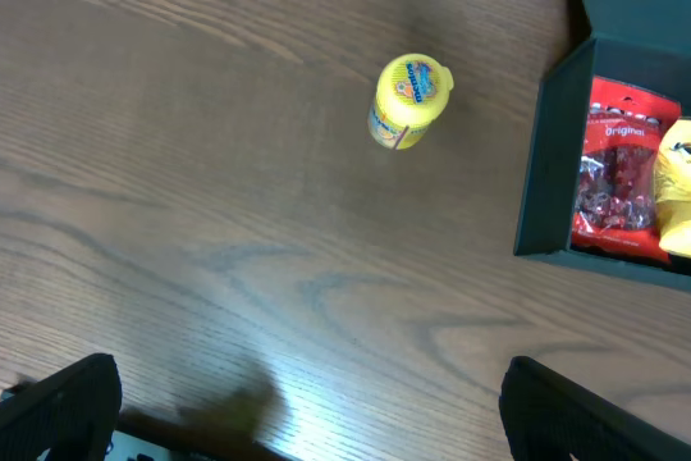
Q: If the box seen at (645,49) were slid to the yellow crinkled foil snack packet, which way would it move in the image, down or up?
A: down
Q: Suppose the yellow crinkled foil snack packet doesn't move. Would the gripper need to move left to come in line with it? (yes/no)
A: No.
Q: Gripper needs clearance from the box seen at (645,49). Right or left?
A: left
